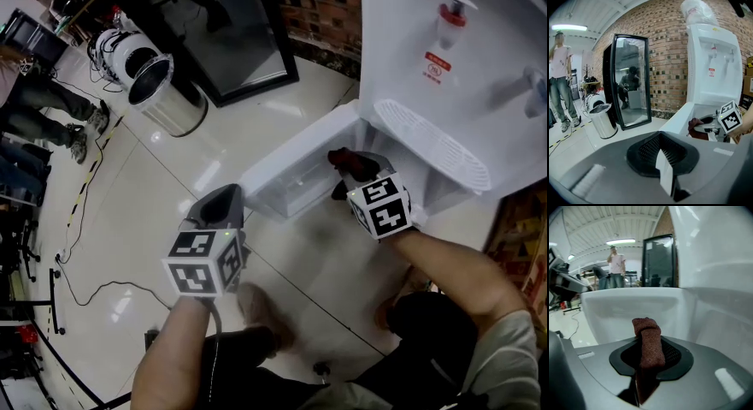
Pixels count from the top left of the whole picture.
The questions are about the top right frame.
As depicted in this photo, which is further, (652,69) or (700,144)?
(652,69)

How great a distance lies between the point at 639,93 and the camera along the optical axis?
660mm

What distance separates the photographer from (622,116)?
0.627m

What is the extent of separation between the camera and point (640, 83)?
0.630 m

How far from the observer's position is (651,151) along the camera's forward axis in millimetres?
76

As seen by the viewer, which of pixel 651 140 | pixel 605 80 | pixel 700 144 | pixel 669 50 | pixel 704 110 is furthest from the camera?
pixel 605 80

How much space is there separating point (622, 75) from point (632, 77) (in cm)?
10.4

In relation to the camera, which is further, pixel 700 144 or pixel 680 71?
pixel 680 71

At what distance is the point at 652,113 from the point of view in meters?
0.892

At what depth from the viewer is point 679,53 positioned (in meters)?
0.503

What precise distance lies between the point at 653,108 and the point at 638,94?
1.080ft

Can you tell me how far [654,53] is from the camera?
640 mm

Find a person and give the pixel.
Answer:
(559, 68)

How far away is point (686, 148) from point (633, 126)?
2.405 ft

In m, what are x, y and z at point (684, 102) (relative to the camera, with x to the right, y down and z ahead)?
(0.396, 0.013, 0.648)

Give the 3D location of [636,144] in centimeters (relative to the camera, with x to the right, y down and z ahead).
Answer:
(-1.8, 5.1, 6.4)

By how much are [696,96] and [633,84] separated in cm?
56.7

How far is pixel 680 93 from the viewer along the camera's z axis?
64.1cm
